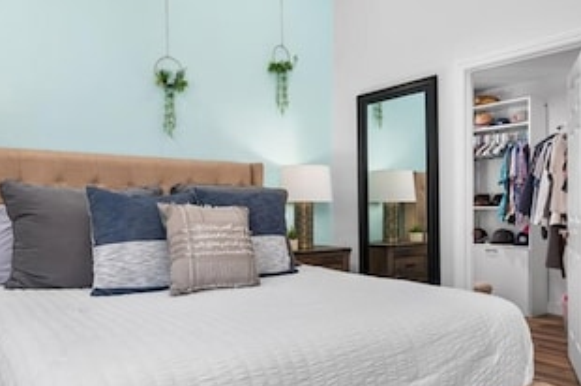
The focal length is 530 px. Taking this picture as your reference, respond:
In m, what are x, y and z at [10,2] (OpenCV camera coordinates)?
(-1.63, -1.10, 3.12)

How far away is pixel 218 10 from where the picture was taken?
3.88m

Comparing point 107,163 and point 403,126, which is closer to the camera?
point 107,163

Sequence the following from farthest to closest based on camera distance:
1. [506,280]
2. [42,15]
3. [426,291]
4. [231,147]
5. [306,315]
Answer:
1. [506,280]
2. [231,147]
3. [42,15]
4. [426,291]
5. [306,315]

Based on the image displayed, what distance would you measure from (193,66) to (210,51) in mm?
183

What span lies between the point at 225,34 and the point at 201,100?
0.54m

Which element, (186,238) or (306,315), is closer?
(306,315)

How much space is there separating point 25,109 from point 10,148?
0.27m

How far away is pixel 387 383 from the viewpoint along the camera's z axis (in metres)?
1.52

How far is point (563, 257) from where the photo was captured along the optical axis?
4.41 meters

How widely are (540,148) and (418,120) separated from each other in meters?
1.28

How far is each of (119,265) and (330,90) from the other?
277cm

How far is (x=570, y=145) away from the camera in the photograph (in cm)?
359

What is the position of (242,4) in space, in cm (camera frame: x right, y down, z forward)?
(-35, -140, 399)

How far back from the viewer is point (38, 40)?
3.21 meters

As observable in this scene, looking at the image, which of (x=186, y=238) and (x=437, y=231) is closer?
(x=186, y=238)

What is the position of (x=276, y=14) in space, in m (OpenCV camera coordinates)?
(-0.11, -1.39, 4.17)

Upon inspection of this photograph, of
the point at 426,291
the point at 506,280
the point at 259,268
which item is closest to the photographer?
the point at 426,291

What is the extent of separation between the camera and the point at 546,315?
5.08 meters

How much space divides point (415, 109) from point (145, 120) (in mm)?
1904

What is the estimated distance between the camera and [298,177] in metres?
3.91

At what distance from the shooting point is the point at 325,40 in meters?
4.50

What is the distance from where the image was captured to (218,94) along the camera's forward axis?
3.88 m
